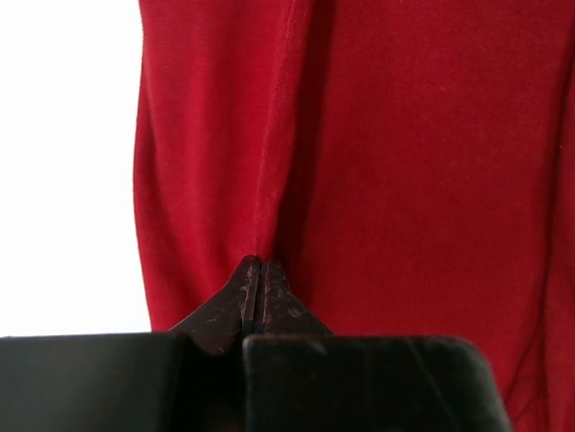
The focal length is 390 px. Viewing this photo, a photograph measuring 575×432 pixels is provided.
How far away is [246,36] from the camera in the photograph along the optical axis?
0.16m

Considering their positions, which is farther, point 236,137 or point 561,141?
point 236,137

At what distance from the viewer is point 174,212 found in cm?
18.2

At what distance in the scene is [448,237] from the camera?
155mm

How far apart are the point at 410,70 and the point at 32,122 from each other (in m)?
0.21

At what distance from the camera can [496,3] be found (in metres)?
0.13

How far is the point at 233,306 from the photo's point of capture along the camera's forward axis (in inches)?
3.70

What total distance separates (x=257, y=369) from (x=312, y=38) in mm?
140

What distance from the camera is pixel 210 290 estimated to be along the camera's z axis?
18.4 centimetres

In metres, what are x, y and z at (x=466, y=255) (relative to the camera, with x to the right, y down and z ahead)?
(0.071, 0.016, 0.155)

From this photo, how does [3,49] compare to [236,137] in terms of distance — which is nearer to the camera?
[236,137]

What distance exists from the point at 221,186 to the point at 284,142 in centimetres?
3.6

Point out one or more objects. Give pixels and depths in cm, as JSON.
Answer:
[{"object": "dark red t-shirt", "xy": [407, 156], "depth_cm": 15.2}]

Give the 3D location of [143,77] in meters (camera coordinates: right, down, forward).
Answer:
(-0.065, -0.062, 0.174)

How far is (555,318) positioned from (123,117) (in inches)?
8.34

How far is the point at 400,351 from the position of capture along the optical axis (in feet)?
0.11

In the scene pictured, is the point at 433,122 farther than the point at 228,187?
No

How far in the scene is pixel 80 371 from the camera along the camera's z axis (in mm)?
32
